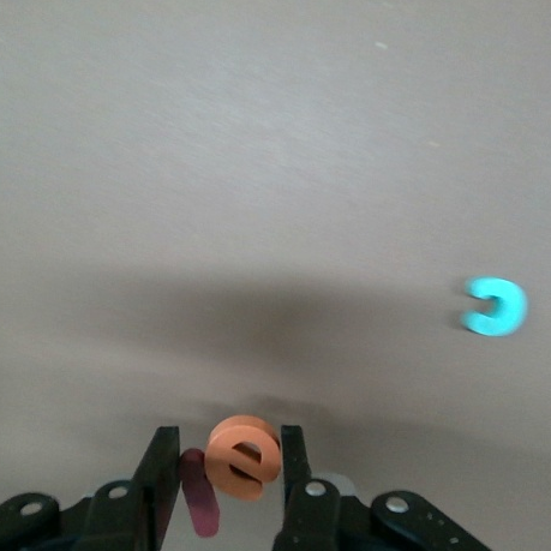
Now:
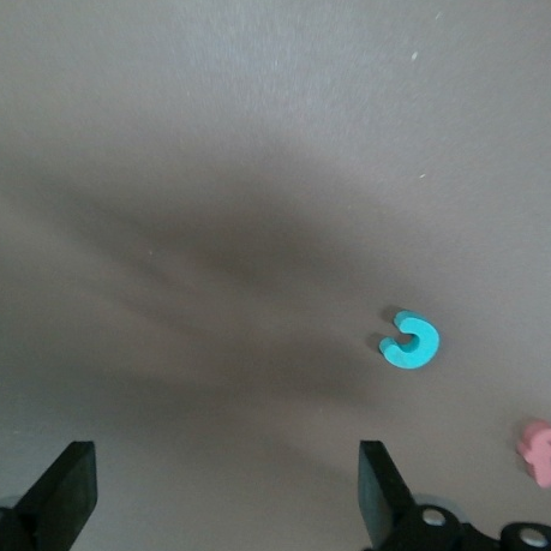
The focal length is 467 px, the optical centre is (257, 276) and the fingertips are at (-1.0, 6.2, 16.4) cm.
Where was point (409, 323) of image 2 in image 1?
[484, 286]
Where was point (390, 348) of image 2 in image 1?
[475, 320]
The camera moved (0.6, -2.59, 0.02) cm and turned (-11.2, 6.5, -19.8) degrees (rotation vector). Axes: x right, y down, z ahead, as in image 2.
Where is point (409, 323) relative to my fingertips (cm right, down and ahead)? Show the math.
Same point in image 1: (484, 286)
Lens distortion: small
Corrected for the turn = (484, 286) rotated by (11.2, -6.5, 19.8) degrees = (422, 262)
Disparity in y = 262 - 323 = -61 px
Pixels from centre = 262 - 276 = -14 px
Depth = (focal length * move down - pixels from centre * move ahead) / disparity = (467 * (-2.59) - (-14) * 0.02) / (-61) = (-1209.53 - (-0.28)) / (-61) = -1209.25 / (-61) = 19.8 cm
Right of the camera = (x - centre x) * depth / focal length = (409 - 257) * 19.8 / 467 = 6.4 cm
Down from the camera = (y - centre y) * depth / focal length = (323 - 276) * 19.8 / 467 = 2.0 cm
From the fingertips = (right, down, depth) - fingertips = (6.4, 2.0, 19.8) - (-1.0, 6.2, 16.4) = (7.4, -4.2, 3.4) cm
Would closing now pinch that exact spot? no
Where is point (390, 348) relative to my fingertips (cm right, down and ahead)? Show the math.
Same point in image 1: (475, 320)
Lens distortion: small
Corrected for the turn = (475, 320) rotated by (11.2, -6.5, 19.8) degrees = (401, 289)
Disparity in y = 289 - 348 = -59 px
Pixels from centre = 289 - 276 = 13 px
Depth = (focal length * move down - pixels from centre * move ahead) / disparity = (467 * (-2.59) - 13 * 0.02) / (-59) = (-1209.53 - 0.26) / (-59) = -1209.79 / (-59) = 20.5 cm
Right of the camera = (x - centre x) * depth / focal length = (390 - 257) * 20.5 / 467 = 5.8 cm
Down from the camera = (y - centre y) * depth / focal length = (348 - 276) * 20.5 / 467 = 3.2 cm
From the fingertips = (right, down, depth) - fingertips = (5.8, 3.2, 20.5) - (-1.0, 6.2, 16.4) = (6.8, -3.0, 4.1) cm
Would closing now pinch that exact spot? no
